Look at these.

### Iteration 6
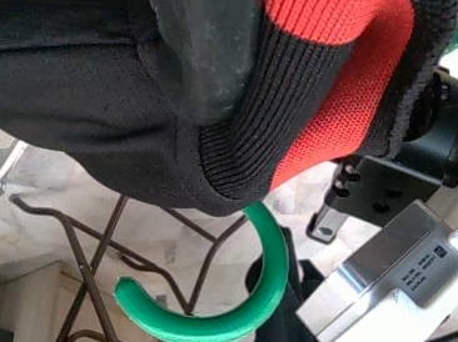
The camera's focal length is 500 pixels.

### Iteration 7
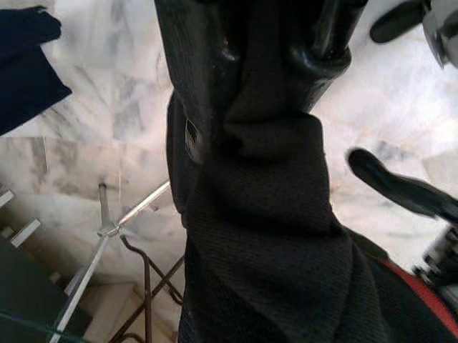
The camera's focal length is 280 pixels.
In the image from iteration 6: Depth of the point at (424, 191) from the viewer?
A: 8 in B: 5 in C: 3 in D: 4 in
A
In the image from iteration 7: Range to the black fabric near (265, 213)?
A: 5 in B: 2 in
B
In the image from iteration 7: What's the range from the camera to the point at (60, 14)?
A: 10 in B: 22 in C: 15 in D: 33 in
D
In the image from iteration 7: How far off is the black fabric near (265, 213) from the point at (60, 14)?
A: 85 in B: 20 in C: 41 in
C
